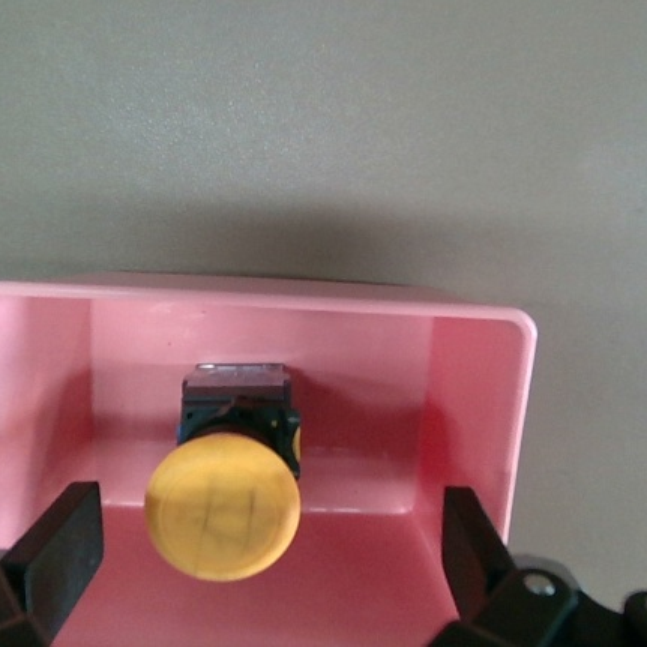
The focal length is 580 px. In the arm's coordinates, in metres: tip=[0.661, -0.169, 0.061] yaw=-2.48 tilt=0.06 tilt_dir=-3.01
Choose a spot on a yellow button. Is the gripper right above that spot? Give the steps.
Yellow button: pixel (222, 505)
Going straight down, the gripper lands at: (277, 500)
Error right in the image ≈ -0.013 m
Error up in the image ≈ 0.009 m
Image right, in the arm's axes = (cos(yaw), sin(yaw)) = (cos(-2.48), sin(-2.48)) = (-0.789, -0.614)
Image up, in the arm's axes = (-sin(yaw), cos(yaw)) = (0.614, -0.789)
Move = error right × image right + error up × image up = -0.013 × (-0.789, -0.614) + 0.009 × (0.614, -0.789) = (0.016, 0.001) m
Target = tip + move = (0.661, -0.169) + (0.016, 0.001) = (0.677, -0.168) m
Length of the move = √(0.016² + 0.001²) = 0.016 m
Lined up (within 0.02 m)? 0.016 < 0.02, so yes
